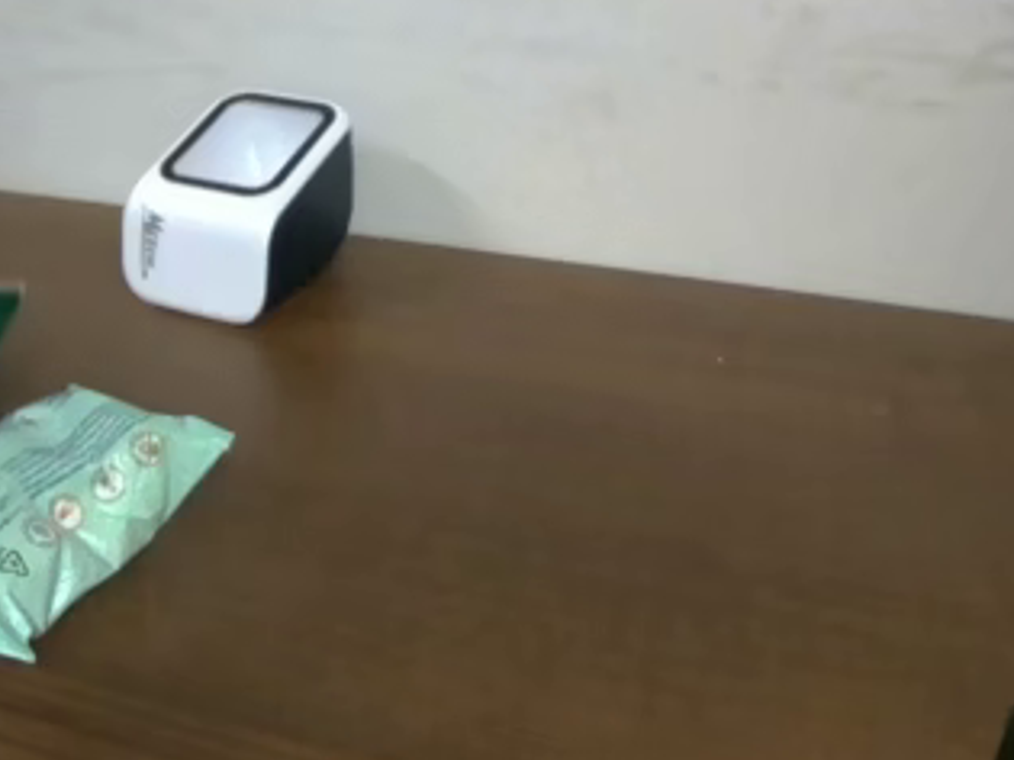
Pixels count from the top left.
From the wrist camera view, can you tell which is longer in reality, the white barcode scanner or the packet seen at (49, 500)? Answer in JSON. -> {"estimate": "white barcode scanner"}
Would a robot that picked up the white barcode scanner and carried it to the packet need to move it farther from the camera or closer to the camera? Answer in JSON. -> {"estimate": "closer"}
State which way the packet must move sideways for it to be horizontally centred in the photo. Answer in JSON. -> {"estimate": "right"}
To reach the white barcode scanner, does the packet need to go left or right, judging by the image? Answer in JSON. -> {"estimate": "right"}
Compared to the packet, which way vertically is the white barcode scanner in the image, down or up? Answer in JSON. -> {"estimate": "up"}
